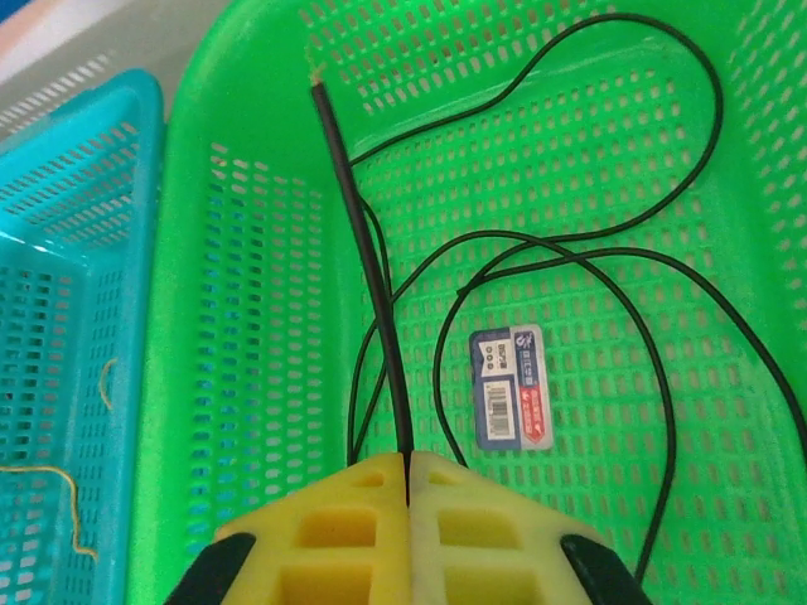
Edge to edge, how wide is the small label at x=511, y=391? [mm] Roughly is fine.
=> Maybe 33 millimetres.
What is the direct line distance between the small label at x=511, y=391 and the green basket at x=261, y=314? [mm] Roughly is fine.
=> They're about 126 millimetres apart.
Sanity check: how long is the small label at x=511, y=391 really? [mm] Roughly is fine.
=> 55 millimetres end to end.
